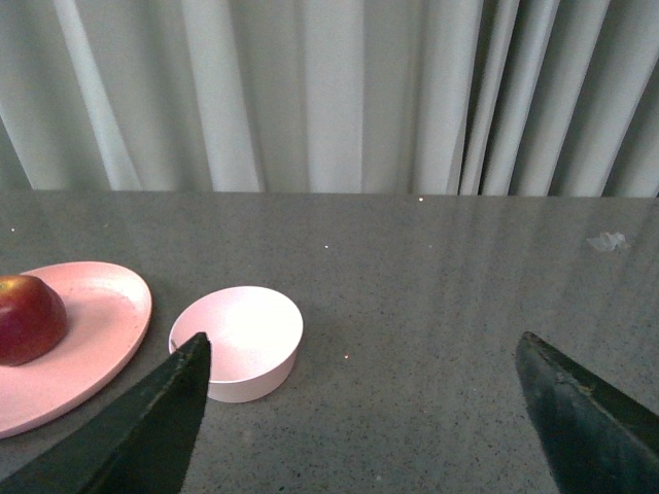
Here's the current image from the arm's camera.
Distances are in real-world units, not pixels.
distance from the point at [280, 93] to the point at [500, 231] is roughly 41.1 centimetres
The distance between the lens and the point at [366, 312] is 46.8 centimetres.
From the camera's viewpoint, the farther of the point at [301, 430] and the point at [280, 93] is the point at [280, 93].
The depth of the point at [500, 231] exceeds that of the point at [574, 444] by 54.7 centimetres.
